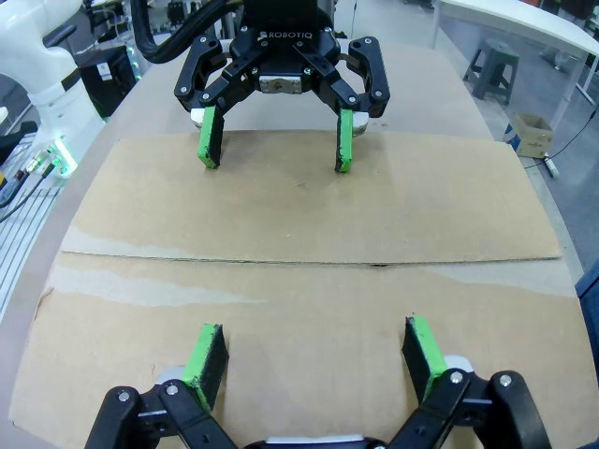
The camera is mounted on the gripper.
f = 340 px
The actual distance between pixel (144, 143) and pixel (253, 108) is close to 23.1 cm.
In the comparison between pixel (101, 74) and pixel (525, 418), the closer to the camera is pixel (525, 418).
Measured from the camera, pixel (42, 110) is 47.5 cm away.
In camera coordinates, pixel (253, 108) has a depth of 45.9 cm.
